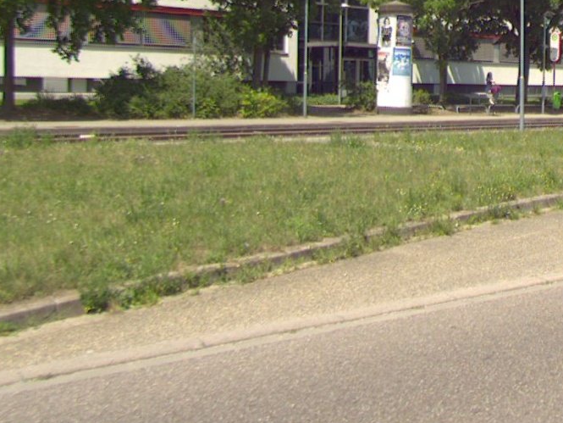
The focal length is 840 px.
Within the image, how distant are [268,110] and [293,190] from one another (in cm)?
1924

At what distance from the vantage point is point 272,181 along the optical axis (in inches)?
411

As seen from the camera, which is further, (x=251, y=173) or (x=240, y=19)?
(x=240, y=19)

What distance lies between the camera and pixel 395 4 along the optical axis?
31.9 metres

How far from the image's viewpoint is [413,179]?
1076 cm

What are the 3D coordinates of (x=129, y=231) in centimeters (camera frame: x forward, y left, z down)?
(740, 119, 14)

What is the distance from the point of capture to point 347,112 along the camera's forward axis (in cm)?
3344

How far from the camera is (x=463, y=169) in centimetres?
1189

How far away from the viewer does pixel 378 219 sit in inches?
334

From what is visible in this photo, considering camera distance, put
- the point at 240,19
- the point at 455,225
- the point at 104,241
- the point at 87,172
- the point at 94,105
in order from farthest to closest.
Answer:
the point at 240,19
the point at 94,105
the point at 87,172
the point at 455,225
the point at 104,241

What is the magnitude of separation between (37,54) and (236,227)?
31.8 m

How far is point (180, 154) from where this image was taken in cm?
1323

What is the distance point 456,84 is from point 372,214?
4437 cm

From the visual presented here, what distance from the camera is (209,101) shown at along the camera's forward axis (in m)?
27.7

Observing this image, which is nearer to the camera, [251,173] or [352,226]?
[352,226]

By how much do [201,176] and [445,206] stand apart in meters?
3.14

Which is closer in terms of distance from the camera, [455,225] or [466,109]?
[455,225]

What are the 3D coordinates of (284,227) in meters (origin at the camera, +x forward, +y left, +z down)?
(7.89, -0.05, 0.14)

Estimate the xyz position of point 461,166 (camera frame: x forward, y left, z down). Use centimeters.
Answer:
(1215, -262, -59)

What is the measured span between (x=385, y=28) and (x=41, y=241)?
1052 inches

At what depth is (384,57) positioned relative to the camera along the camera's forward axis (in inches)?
1275

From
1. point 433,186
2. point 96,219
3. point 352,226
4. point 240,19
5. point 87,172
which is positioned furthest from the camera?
point 240,19

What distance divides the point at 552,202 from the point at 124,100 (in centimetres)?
1888
